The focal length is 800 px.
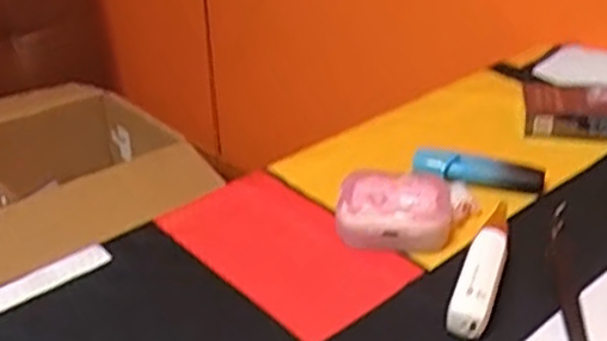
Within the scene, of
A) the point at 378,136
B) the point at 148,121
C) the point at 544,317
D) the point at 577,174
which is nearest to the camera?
the point at 544,317

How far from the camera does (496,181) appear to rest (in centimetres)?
50.7

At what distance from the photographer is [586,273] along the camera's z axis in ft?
1.398

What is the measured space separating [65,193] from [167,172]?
11.4cm

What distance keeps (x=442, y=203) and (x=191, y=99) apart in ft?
2.817

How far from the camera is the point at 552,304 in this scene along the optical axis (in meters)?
0.406

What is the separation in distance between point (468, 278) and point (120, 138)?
0.763 meters

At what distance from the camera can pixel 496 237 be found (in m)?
0.427

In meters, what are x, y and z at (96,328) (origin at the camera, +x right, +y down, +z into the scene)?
(-0.113, 0.087, 0.442)

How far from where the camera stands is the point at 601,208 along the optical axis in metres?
0.480

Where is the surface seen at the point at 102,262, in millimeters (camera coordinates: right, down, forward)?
(-114, 52, 457)

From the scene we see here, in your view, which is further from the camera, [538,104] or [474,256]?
[538,104]

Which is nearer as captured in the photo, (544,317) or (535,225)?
(544,317)

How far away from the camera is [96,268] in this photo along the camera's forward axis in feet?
1.490

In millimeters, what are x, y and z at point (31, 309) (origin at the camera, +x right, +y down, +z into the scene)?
(-145, 75, 433)

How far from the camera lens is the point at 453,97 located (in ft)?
2.047

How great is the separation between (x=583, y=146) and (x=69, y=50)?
1.019 meters

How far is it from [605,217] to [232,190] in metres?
0.230

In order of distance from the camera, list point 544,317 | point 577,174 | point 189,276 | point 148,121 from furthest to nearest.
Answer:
point 148,121 > point 577,174 > point 189,276 > point 544,317

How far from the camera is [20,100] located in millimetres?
1083

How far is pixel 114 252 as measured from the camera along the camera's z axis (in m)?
0.464

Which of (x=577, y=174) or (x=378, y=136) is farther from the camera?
(x=378, y=136)

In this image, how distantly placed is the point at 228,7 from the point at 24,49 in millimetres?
323
